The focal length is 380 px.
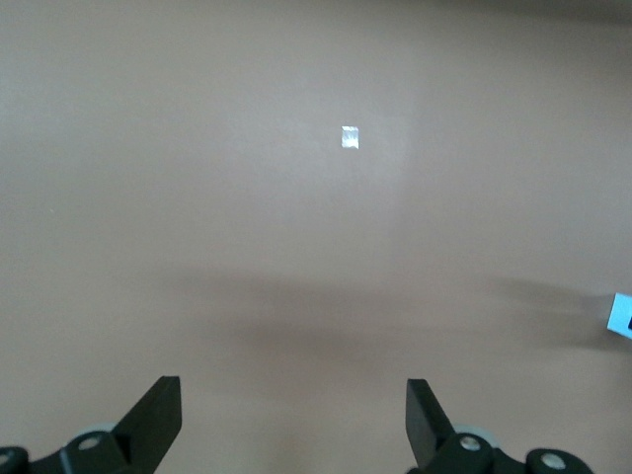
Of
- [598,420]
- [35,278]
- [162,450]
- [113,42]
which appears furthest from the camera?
[598,420]

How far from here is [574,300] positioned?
63.0cm

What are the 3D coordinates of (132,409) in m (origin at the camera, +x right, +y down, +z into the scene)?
(-0.061, 0.055, 0.124)

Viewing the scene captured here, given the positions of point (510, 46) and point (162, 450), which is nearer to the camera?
point (162, 450)

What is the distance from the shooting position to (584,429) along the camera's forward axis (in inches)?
25.97

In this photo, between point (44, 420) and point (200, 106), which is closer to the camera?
point (200, 106)

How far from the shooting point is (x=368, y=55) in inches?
22.65

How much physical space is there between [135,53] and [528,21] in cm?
59.4

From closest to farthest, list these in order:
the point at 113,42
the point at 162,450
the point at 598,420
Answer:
the point at 162,450
the point at 113,42
the point at 598,420

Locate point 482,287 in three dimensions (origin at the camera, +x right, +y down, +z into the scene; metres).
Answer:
(0.267, 0.076, 0.625)

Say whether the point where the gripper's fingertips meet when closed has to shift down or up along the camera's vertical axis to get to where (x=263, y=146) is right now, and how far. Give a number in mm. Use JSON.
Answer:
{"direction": "up", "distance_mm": 208}

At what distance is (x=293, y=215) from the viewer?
0.606m

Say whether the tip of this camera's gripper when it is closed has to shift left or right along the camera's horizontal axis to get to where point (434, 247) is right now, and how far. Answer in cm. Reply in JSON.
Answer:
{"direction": "right", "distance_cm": 19.7}

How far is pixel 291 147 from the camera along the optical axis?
0.592 m

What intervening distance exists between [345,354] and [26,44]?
26.85 inches

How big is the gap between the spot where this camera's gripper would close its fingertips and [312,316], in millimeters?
467

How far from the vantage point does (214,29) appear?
22.34 inches

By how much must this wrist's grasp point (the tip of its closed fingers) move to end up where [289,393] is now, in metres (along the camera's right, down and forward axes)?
(-0.039, 0.195, 0.480)

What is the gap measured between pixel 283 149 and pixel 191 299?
284mm

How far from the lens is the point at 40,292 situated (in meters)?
0.616

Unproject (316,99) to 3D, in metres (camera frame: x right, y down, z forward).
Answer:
(-0.004, -0.217, 0.583)

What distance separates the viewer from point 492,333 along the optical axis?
0.635 metres

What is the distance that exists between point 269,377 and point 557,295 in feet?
1.633

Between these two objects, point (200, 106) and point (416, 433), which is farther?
point (200, 106)

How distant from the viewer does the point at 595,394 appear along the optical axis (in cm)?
65.2

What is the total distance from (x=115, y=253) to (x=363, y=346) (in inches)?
16.96

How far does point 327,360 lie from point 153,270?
320 millimetres
